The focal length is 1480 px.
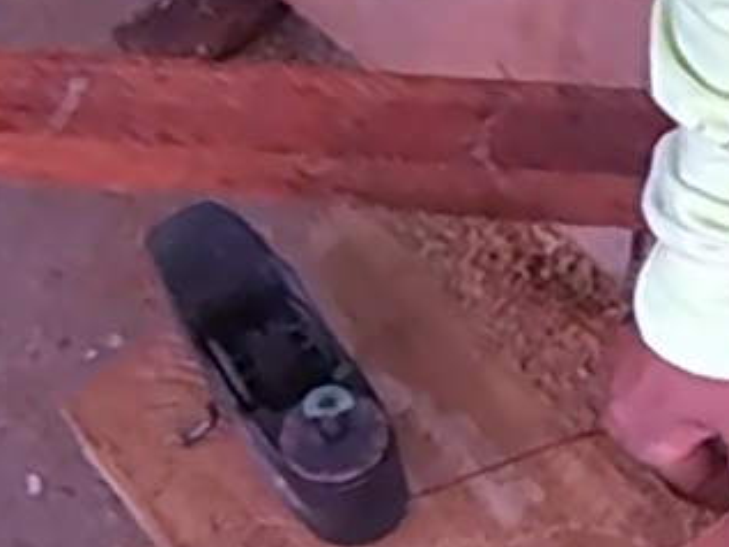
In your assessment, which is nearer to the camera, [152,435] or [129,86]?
[152,435]

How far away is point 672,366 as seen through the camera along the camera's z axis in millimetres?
508

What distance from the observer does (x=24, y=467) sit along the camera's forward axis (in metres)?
1.225

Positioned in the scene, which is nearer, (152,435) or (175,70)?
(152,435)

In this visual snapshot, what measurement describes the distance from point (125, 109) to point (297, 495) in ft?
0.770

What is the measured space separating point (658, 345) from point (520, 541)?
0.285ft

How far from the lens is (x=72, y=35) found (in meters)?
1.571

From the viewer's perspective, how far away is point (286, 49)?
1.475m

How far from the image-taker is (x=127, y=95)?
683 millimetres

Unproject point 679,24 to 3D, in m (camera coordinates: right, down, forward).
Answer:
(0.096, -0.076, 0.447)

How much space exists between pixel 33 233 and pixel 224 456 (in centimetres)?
86.6

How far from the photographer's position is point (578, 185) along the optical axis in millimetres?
635

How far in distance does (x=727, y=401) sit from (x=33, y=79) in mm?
361

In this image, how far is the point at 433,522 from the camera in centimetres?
53.4

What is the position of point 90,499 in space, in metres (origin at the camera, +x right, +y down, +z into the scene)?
(-0.212, 0.177, 1.189)

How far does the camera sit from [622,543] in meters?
0.520

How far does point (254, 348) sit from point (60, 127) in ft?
0.616

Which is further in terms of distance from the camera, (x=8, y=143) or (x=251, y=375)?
(x=8, y=143)

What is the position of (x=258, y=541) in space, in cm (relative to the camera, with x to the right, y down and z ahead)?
(-3.7, 9.6, 53.8)

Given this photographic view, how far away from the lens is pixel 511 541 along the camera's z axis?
52.8cm

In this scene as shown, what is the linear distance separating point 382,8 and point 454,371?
761 mm
